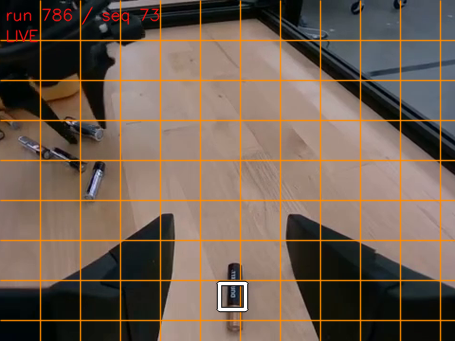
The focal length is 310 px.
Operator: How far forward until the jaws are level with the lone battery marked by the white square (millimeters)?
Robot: roughly 67 mm
